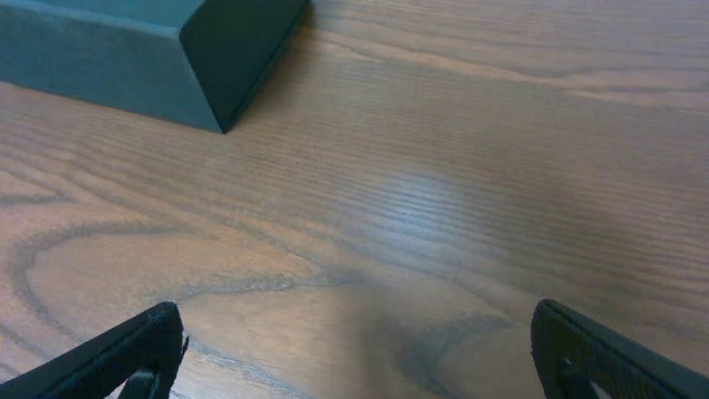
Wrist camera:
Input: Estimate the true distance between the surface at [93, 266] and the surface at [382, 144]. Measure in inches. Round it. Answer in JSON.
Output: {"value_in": 8}
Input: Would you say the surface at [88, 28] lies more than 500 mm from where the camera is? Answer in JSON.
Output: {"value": false}
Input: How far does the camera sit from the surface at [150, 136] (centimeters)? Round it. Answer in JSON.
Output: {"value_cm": 26}
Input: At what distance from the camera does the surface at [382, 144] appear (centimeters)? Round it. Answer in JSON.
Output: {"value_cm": 25}
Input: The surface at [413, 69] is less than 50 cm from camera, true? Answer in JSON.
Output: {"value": true}
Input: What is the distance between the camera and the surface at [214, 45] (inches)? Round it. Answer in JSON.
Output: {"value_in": 9}
